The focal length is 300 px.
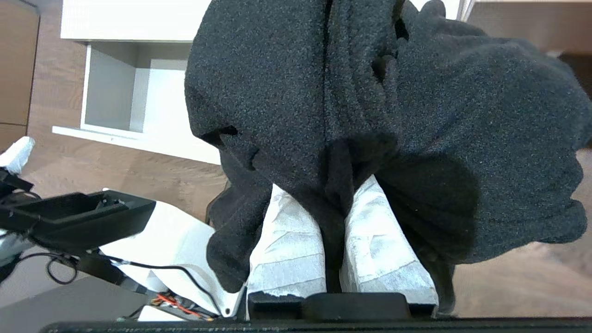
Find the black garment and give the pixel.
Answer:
(351, 92)

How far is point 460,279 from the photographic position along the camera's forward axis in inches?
38.46

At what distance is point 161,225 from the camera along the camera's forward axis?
404 millimetres

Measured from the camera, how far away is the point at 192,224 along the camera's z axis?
430 mm
